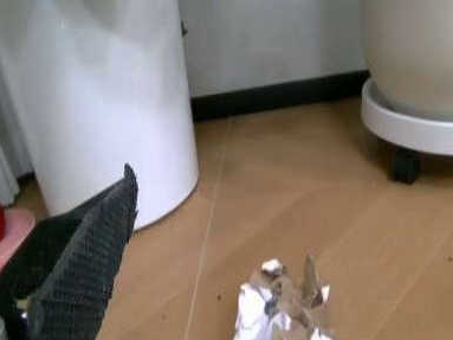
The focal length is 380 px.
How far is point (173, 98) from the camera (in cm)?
78.8
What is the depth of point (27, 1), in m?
0.62
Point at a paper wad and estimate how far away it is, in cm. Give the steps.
Position in the image: (280, 333)
Endpoints: (236, 327), (324, 317)
Size in pixels = √((324 − 236)² + (327 − 317)²) = 89 px
Actual size ≈ 12.0 cm
Depth = focal length × actual size ÷ size in pixels = 380 × 12.0 ÷ 89 = 51.2 cm
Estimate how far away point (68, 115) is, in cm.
68.7
